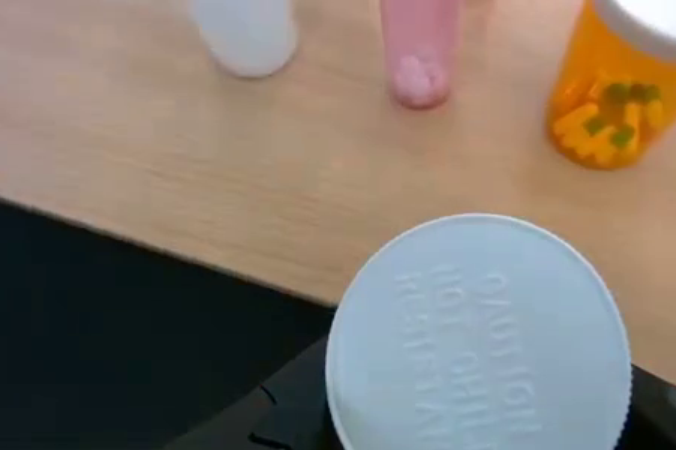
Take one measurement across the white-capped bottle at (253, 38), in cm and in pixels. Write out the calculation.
Actual size ~ 3.1 cm
Opposite edges: (203, 38), (296, 38)
Apparent size = 296 - 203 = 93 px
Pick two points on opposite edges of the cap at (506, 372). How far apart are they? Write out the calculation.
Actual size ~ 4.4 cm
Opposite edges: (326, 372), (630, 372)
Apparent size = 630 - 326 = 304 px
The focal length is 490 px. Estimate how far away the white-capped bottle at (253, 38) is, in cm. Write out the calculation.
Distance = focal length * actual size / apparent size = 490 * 3.1 / 93 = 16.3 cm
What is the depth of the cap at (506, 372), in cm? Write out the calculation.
Distance = focal length * actual size / apparent size = 490 * 4.4 / 304 = 7.1 cm
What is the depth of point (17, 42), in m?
0.196
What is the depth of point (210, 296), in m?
0.201
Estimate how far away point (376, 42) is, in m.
0.188
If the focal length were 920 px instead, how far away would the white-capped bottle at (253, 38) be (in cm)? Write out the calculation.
Distance = focal length * actual size / apparent size = 920 * 3.1 / 93 = 30.7 cm
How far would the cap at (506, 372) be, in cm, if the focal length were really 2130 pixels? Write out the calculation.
Distance = focal length * actual size / apparent size = 2130 * 4.4 / 304 = 30.8 cm
